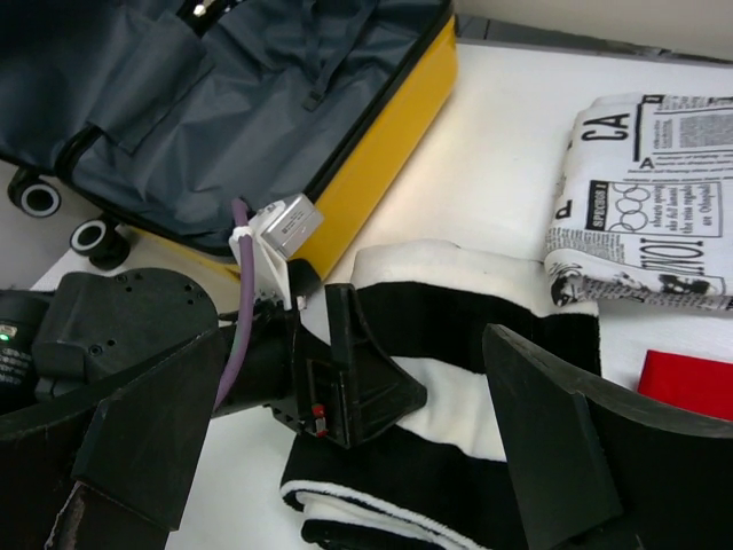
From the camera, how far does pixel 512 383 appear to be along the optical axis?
4.79 inches

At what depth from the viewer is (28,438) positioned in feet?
0.214

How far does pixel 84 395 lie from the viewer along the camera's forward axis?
0.297 ft

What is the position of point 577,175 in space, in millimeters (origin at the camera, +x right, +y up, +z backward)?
(193, 95, -416)

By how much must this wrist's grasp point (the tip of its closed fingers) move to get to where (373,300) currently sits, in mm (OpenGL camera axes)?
(10, 1, -225)

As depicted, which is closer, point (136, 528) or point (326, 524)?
point (136, 528)

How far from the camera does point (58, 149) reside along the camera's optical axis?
61.5cm

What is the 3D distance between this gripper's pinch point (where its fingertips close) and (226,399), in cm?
15.1

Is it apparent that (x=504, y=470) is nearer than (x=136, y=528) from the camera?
No

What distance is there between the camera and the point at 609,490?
73 mm

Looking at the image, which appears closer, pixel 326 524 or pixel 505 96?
pixel 326 524

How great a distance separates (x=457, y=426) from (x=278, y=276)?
0.162 metres

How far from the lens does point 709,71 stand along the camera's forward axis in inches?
18.56

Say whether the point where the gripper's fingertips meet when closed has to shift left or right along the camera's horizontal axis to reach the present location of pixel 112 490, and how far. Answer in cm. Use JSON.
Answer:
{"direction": "left", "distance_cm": 4.4}

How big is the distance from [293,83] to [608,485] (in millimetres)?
675

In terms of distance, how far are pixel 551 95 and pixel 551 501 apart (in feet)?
1.729

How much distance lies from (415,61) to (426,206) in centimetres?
14.7

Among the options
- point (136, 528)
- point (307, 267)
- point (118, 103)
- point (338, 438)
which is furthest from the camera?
point (118, 103)

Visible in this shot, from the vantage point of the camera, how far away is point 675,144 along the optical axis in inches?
15.98

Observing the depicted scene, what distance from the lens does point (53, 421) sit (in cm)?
7.5

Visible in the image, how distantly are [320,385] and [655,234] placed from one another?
0.296 m

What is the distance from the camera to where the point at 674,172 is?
39.1cm

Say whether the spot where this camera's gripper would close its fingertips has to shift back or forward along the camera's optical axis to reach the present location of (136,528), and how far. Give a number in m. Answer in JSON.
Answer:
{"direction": "back", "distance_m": 0.055}

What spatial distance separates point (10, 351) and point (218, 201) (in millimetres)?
389

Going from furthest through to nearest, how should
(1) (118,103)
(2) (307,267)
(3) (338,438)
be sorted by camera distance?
1. (1) (118,103)
2. (2) (307,267)
3. (3) (338,438)

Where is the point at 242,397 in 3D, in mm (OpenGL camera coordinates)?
(-76, -72, -273)

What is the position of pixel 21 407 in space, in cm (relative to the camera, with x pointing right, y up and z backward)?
(-17.1, -6.4, -22.0)
